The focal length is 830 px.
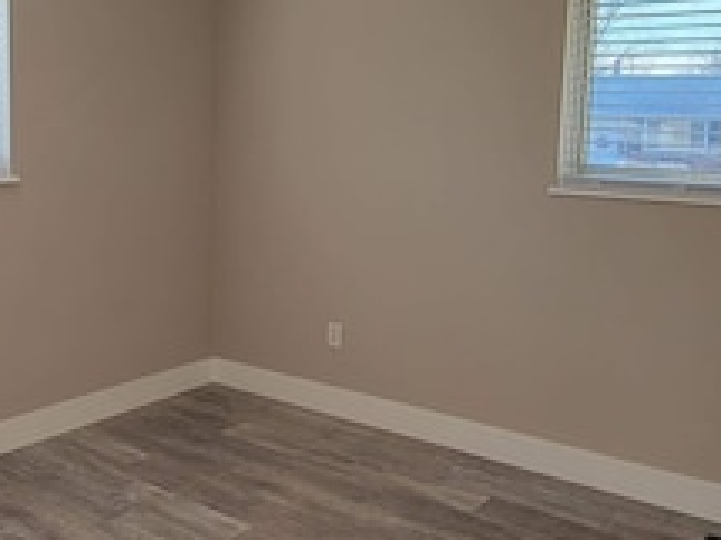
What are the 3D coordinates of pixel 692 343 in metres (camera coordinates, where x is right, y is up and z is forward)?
(1.15, -0.24, 3.37)

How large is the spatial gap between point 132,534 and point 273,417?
50.7 inches

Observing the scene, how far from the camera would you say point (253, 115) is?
13.7ft

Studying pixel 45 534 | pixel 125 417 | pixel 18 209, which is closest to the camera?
pixel 45 534

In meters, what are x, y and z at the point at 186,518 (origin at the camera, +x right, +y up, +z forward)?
(-0.66, -0.88, 3.01)

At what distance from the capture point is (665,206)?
333cm

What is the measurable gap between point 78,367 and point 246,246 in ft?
3.57

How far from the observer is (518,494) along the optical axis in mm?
3470

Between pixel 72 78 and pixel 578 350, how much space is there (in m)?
2.40

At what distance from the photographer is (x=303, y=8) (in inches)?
155

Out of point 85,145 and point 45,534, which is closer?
point 45,534

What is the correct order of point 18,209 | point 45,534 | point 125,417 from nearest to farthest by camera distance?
point 45,534 → point 18,209 → point 125,417

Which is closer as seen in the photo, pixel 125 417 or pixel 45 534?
pixel 45 534

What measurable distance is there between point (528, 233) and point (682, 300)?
0.59 m

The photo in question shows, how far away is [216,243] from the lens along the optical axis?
4.42 meters

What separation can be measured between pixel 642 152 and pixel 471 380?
3.83 ft

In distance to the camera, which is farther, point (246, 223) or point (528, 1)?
point (246, 223)

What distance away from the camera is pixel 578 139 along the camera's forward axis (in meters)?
3.48

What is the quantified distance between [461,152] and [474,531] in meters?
1.51

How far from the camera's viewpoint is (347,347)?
13.4ft

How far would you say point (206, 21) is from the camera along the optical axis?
13.6 ft

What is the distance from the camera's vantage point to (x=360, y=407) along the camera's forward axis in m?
4.09

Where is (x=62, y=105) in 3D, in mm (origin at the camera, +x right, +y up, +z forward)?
(-1332, 729, 3436)
